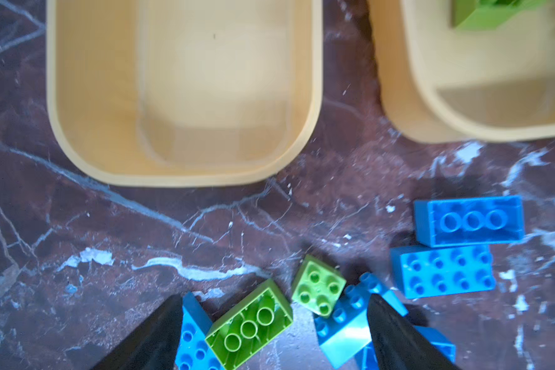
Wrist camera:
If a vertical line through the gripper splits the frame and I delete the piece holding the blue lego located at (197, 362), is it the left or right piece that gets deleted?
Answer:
Left.
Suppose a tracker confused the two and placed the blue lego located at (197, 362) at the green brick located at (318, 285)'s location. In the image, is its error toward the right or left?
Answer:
Right.
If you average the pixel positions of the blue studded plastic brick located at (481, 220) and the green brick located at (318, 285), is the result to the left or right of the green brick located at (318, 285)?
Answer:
Right.
